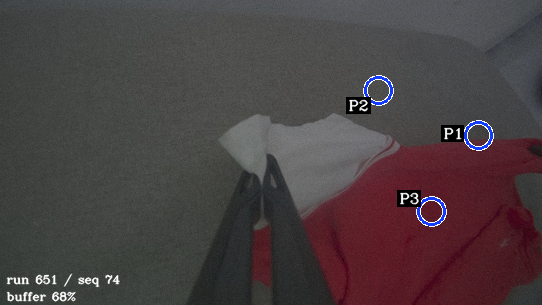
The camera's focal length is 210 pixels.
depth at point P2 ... 30.7 cm
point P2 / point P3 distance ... 17.7 cm
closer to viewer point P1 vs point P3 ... Point P3
